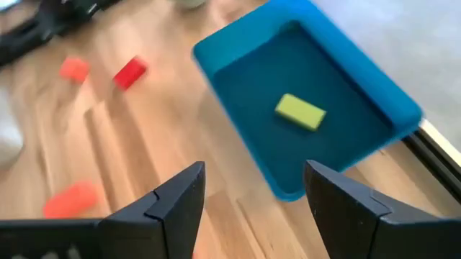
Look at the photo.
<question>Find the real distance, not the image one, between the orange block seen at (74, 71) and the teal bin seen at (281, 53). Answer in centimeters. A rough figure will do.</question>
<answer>Straight line: 37 centimeters.</answer>
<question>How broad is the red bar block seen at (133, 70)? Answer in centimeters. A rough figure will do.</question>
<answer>About 3 centimeters across.</answer>
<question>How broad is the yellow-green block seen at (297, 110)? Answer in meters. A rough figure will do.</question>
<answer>Somewhere near 0.03 meters.</answer>
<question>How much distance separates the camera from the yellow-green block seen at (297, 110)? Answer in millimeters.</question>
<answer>Somewhere near 328 millimeters.</answer>
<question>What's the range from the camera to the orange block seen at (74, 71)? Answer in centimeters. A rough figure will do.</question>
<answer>43 centimeters.</answer>
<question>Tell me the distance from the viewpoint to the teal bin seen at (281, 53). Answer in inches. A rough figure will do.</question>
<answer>15 inches from the camera.</answer>
